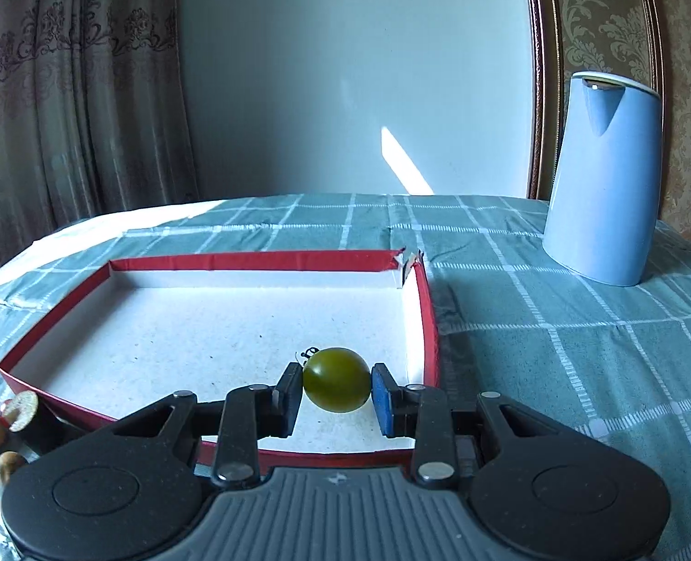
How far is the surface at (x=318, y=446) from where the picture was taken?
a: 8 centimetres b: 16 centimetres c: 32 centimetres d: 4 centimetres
b
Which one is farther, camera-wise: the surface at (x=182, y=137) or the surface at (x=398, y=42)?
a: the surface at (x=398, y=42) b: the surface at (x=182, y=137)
b
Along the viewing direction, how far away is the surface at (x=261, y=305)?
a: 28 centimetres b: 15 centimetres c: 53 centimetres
a
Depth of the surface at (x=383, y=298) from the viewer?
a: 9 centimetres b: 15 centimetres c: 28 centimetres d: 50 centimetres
c
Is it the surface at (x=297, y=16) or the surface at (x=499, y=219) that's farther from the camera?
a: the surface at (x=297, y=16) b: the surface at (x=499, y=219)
a
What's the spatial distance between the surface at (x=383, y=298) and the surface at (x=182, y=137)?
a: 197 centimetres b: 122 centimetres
b
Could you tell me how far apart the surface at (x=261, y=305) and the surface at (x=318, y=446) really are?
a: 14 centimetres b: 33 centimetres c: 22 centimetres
a
